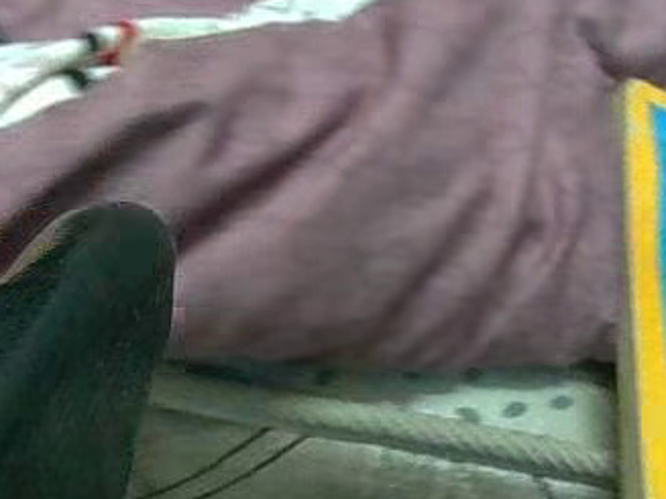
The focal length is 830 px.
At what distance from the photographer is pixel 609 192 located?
0.926 feet

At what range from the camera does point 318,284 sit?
0.732 feet

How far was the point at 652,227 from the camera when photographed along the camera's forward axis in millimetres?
285

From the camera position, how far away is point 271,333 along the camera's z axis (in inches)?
8.85

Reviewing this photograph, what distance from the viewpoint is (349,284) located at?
0.743 ft

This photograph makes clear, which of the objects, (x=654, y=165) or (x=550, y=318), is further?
(x=654, y=165)

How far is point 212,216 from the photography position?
214 millimetres

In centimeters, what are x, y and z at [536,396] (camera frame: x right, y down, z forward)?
(6.7, 4.8, 26.9)

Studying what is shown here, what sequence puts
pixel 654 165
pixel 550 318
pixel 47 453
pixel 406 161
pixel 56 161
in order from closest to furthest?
pixel 47 453 < pixel 56 161 < pixel 406 161 < pixel 550 318 < pixel 654 165

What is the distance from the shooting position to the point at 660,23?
32.5 cm

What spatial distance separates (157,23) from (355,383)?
0.416 ft

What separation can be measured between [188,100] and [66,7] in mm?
128

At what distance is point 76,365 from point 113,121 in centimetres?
14.5

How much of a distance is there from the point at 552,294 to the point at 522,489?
61 mm

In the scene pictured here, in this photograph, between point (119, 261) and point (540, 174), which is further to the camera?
point (540, 174)

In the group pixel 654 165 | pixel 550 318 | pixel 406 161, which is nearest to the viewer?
pixel 406 161

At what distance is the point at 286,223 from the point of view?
21.8 centimetres

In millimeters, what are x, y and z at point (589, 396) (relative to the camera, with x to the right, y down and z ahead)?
(86, 49, 273)

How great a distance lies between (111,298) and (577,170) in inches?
8.82

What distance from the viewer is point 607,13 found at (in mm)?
320

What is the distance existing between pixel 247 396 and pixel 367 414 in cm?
3.7

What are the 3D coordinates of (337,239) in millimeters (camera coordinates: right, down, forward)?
(1, -3, 223)

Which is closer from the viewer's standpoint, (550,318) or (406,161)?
(406,161)
